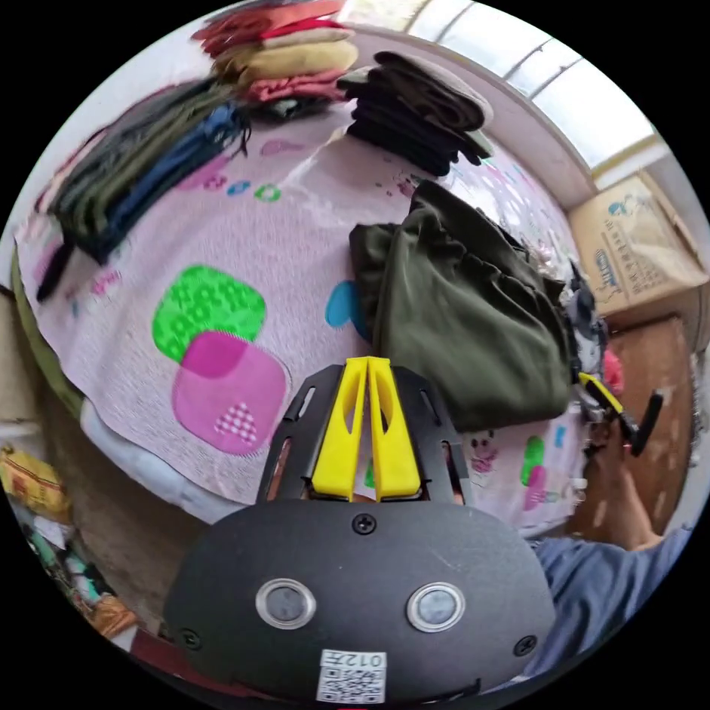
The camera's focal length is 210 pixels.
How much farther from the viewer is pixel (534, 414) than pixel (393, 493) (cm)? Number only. 23.0
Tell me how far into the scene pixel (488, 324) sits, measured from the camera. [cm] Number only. 27.0
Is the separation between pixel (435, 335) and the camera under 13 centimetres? No
